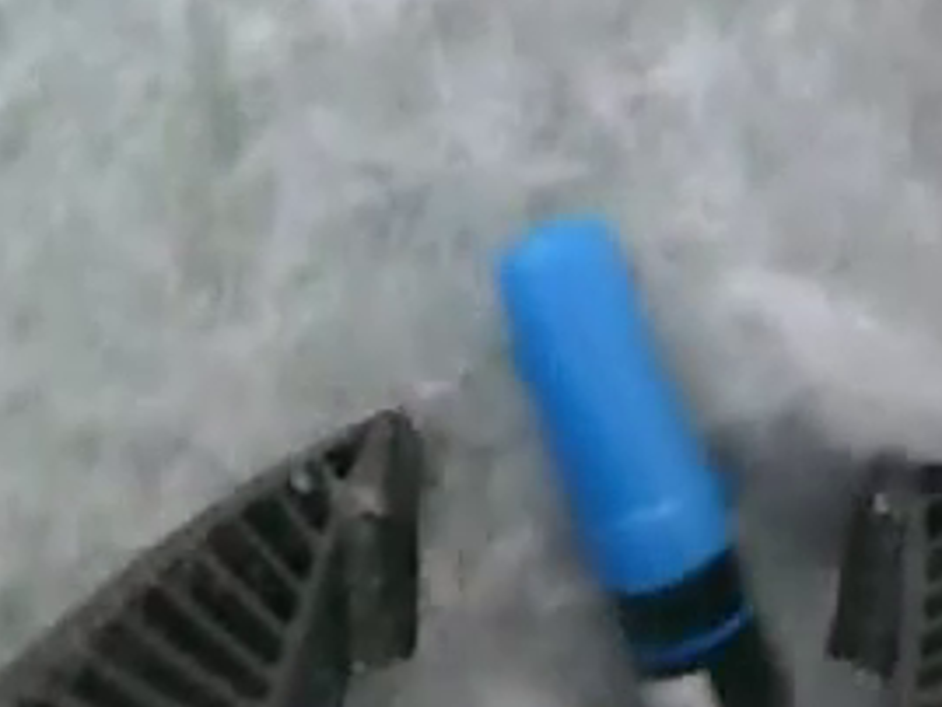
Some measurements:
Do you know how wide the blue cap at (642, 491) is?
=> About 11 mm
How much length does the blue cap at (642, 491) have?
=> About 30 mm
Along the viewing direction, how far away is the blue cap at (642, 491)?
=> About 124 mm
